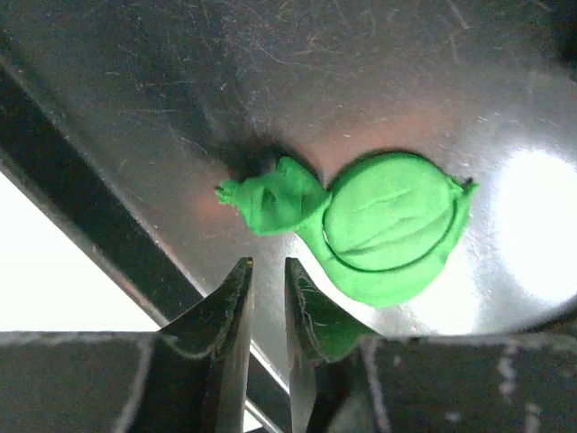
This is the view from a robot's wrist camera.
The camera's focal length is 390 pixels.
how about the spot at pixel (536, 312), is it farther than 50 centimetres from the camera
no
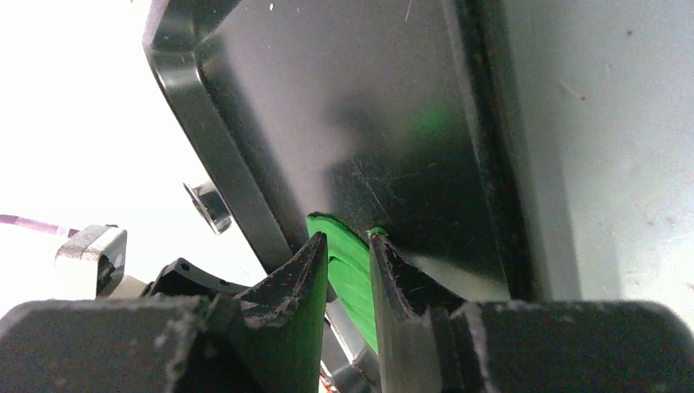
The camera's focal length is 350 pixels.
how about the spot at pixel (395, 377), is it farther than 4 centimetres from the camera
yes
